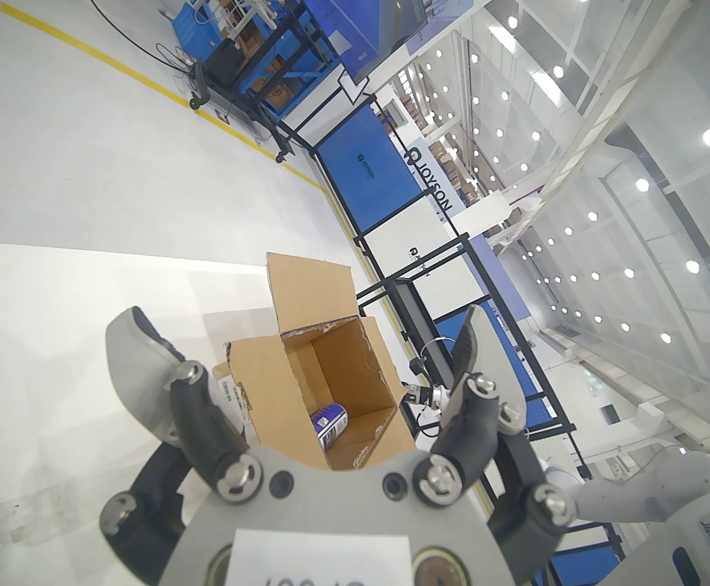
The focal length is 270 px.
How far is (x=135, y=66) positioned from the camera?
1572 millimetres

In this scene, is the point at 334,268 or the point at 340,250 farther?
the point at 340,250

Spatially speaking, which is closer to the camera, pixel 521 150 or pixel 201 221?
pixel 201 221

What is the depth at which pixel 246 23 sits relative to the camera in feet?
7.497

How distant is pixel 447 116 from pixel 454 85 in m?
0.520

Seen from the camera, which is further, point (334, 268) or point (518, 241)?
point (518, 241)

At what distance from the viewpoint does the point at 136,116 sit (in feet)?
4.630

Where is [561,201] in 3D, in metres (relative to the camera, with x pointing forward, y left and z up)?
(4.623, -4.029, 1.747)

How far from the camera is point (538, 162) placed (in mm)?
4382

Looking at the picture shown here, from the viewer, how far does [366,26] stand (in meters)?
2.091

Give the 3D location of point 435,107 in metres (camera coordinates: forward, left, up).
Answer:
(4.974, -1.857, 3.663)

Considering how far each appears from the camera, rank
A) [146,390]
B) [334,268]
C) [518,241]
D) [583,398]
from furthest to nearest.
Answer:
[518,241], [583,398], [334,268], [146,390]

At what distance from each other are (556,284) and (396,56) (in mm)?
5171

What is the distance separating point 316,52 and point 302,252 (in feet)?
5.643

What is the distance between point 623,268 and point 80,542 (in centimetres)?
630.8

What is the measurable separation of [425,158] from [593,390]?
16.197 ft

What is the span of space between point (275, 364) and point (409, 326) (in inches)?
34.07

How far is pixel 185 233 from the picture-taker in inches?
53.56

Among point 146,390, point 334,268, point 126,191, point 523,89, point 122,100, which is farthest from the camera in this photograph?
point 523,89

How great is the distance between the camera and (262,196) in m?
2.168

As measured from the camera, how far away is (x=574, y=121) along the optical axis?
3.341 meters

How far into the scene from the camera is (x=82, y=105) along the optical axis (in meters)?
1.148

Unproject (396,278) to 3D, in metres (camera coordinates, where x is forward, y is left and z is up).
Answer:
(1.145, -0.247, 0.084)
